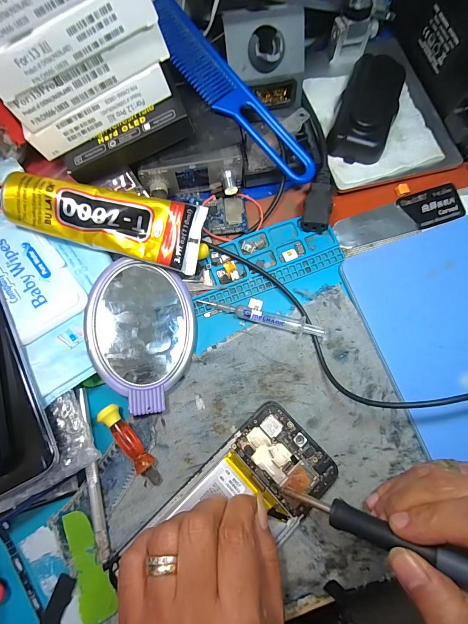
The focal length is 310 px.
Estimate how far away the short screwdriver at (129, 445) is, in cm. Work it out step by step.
Edge pixels: (104, 408), (158, 485)
Real size parallel to the image plane ≈ 7.0 cm
Size in pixels = √((158 − 104)² + (485 − 408)²) = 94 px
Depth = focal length × real size ÷ size in pixels = 310 × 7.0 ÷ 94 = 23.1 cm
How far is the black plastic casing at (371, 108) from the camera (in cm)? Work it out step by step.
Edge pixels: (386, 54), (346, 163)
Real size parallel to the image plane ≈ 10.3 cm
Size in pixels = √((386 − 346)² + (163 − 54)²) = 116 px
Depth = focal length × real size ÷ size in pixels = 310 × 10.3 ÷ 116 = 27.5 cm
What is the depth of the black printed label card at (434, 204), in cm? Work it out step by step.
Edge pixels: (402, 211), (458, 194)
Real size parallel to the image plane ≈ 5.3 cm
Size in pixels = √((458 − 402)² + (211 − 194)²) = 59 px
Depth = focal length × real size ÷ size in pixels = 310 × 5.3 ÷ 59 = 27.8 cm
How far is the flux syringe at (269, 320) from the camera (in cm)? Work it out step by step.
Edge pixels: (196, 302), (325, 333)
Real size parallel to the image plane ≈ 10.9 cm
Size in pixels = √((325 − 196)² + (333 − 302)²) = 133 px
Depth = focal length × real size ÷ size in pixels = 310 × 10.9 ÷ 133 = 25.4 cm
